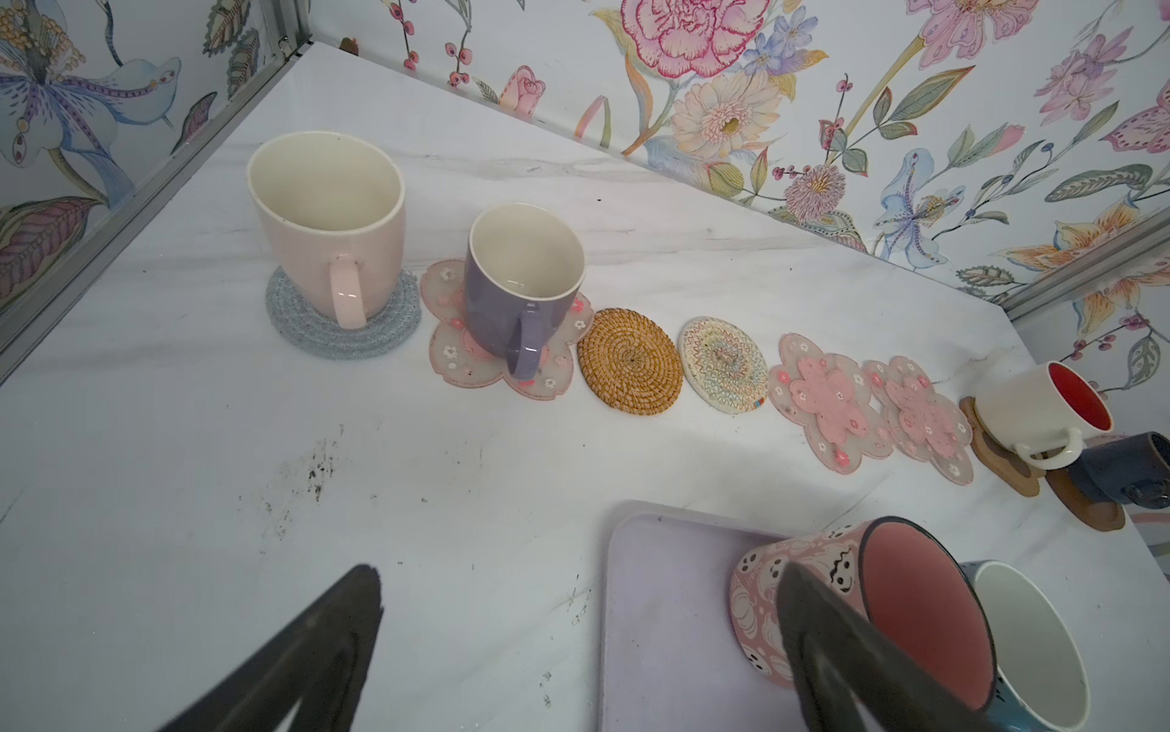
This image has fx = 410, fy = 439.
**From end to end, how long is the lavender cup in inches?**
4.4 inches

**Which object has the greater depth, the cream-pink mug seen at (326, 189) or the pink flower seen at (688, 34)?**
the pink flower

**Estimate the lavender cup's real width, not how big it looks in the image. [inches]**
3.0 inches

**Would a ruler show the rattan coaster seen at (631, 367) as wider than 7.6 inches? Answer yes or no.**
no

